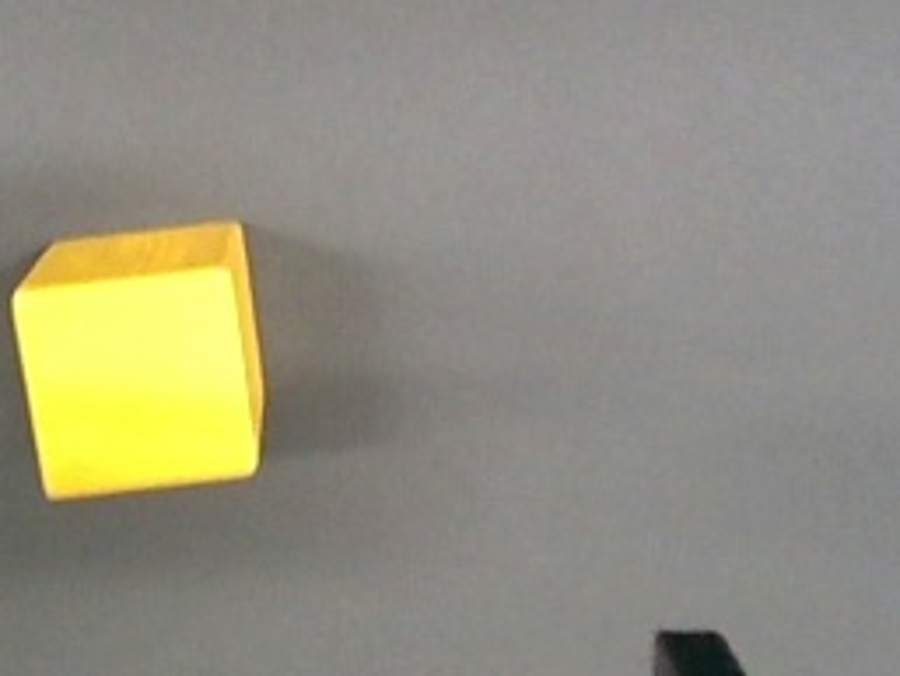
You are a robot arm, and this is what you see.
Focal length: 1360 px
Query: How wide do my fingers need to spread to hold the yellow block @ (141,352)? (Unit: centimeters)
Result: The yellow block @ (141,352) is approximately 5.2 centimeters in width.
